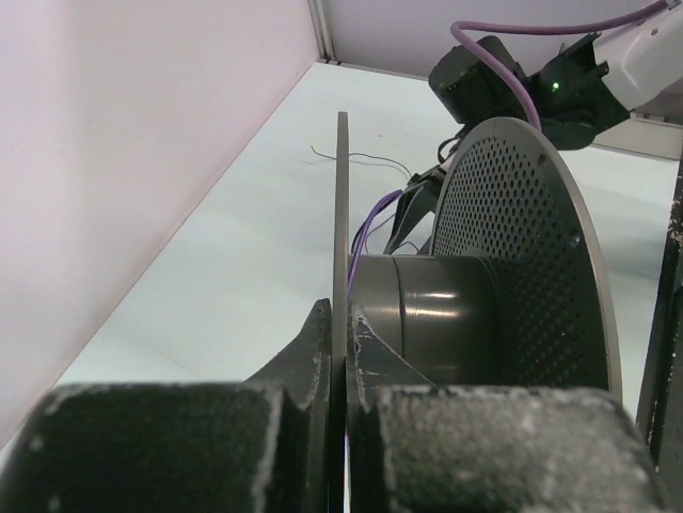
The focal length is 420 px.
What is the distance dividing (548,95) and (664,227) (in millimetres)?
357

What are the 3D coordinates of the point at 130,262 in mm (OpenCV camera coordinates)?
(-342, 14, 665)

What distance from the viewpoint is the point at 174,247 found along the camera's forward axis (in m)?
0.702

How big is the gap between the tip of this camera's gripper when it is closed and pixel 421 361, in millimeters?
45

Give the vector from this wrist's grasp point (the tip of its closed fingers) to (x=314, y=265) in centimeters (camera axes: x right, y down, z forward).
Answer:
(-4.4, 0.0, 48.8)

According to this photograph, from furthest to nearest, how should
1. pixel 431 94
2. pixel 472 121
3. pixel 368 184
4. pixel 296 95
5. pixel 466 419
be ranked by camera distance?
pixel 296 95, pixel 431 94, pixel 368 184, pixel 472 121, pixel 466 419

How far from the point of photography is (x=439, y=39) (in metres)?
0.835

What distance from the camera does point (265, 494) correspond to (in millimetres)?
35

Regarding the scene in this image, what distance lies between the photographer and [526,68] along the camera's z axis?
799 mm

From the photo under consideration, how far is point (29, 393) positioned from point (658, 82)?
2.656ft

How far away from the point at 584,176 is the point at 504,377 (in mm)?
614

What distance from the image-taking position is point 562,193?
120 millimetres

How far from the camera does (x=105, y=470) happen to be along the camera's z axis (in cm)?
3.1

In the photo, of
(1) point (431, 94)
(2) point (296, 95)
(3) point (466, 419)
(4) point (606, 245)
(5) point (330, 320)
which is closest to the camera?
(3) point (466, 419)

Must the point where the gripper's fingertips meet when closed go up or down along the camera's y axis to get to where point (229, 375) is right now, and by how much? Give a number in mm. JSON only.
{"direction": "down", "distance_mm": 147}

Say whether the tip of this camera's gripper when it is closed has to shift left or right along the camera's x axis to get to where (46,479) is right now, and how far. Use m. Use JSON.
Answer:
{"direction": "left", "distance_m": 0.020}

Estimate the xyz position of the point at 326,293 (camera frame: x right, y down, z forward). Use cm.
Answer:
(-2.7, 5.7, 60.8)

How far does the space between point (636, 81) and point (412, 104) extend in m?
0.505

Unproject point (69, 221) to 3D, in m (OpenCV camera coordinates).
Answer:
(-0.367, -0.042, 0.555)

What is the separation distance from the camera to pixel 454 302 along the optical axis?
0.172 metres

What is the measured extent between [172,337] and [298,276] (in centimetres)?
20.4

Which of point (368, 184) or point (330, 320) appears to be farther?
point (368, 184)

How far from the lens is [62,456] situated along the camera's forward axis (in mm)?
31

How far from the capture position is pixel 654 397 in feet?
1.549

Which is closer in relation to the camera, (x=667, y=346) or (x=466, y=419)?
(x=466, y=419)

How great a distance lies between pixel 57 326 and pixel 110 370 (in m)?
0.095

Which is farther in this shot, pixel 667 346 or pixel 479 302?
pixel 667 346
